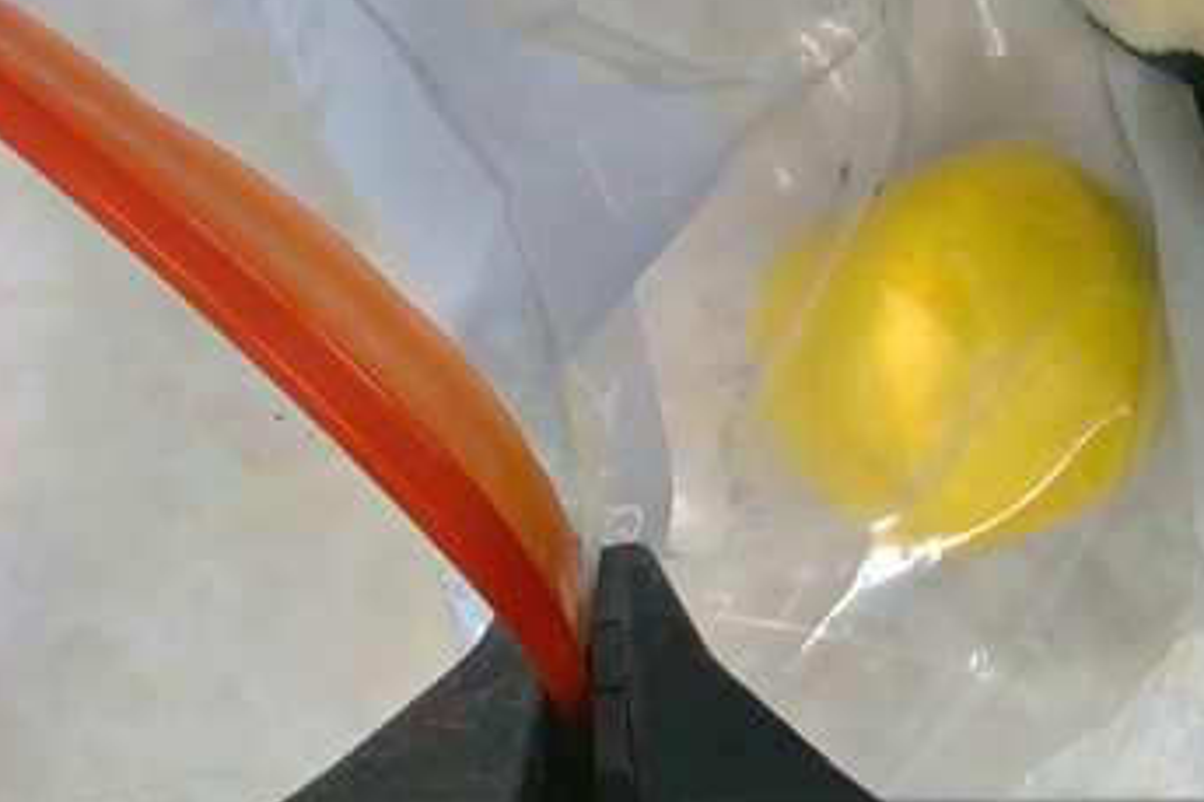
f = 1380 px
How wide is the round yellow toy fruit, so I know how far to open the claw?
Around 9.1 cm
What's the depth of the round yellow toy fruit in this frame?
Around 28.7 cm
